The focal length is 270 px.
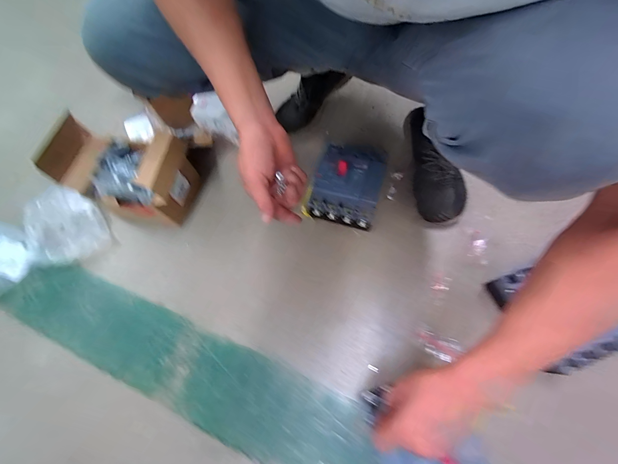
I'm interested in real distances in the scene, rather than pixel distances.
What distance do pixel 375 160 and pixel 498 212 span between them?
0.955 ft

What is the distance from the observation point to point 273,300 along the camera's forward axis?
22.53 inches

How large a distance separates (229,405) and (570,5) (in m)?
0.629

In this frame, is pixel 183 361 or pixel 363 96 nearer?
pixel 183 361

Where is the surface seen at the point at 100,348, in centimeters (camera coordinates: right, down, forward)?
(-42.1, 23.4, 53.5)

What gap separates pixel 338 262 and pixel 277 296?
152 millimetres

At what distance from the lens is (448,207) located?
0.567 m

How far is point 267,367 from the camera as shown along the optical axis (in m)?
0.514

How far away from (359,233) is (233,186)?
32.9 centimetres

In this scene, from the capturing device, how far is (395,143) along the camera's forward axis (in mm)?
669

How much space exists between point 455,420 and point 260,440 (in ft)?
1.113

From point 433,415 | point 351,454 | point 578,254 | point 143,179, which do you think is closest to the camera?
point 578,254

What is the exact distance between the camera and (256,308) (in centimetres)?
56.1

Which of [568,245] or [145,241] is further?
[145,241]

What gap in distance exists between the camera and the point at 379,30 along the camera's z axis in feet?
1.295

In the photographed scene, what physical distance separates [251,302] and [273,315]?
0.182ft

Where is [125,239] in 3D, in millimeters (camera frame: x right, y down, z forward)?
(-436, 17, 632)

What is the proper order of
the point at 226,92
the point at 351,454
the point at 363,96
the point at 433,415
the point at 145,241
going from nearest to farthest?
the point at 433,415 < the point at 226,92 < the point at 351,454 < the point at 145,241 < the point at 363,96

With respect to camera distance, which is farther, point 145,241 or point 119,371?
point 145,241

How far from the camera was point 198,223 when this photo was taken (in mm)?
646

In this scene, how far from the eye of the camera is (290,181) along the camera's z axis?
1.211 feet

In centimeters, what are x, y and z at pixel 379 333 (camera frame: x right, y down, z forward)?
(14.0, 20.0, 52.5)

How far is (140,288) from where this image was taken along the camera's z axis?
59.2cm
